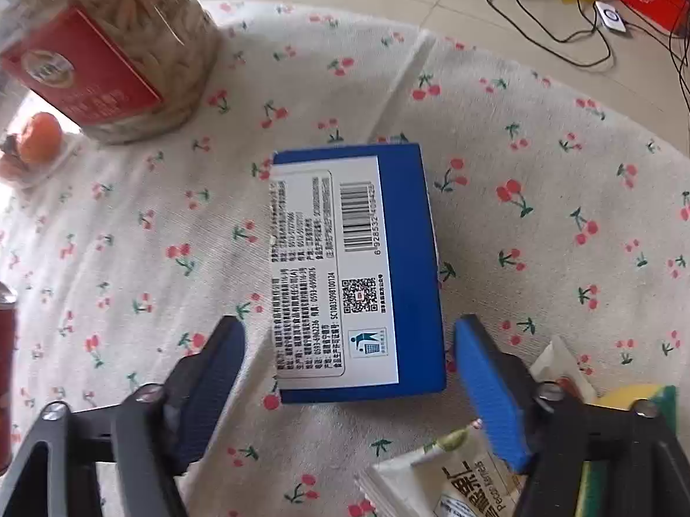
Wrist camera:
The blue carton — how wide is it in reality? Roughly is fine. Don't use digits.
=> Five centimetres
Depth of the blue carton from the viewer? Roughly is fine. Don't use digits.
=> Twelve centimetres
what's the real distance the blue carton at pixel (366, 267) to the snack wrapper at pixel (454, 501)
Roughly is fine. Don't use digits.
=> Nine centimetres
What's the range from the camera to the snack wrapper? Roughly is fine. Don't use digits.
=> Ten centimetres
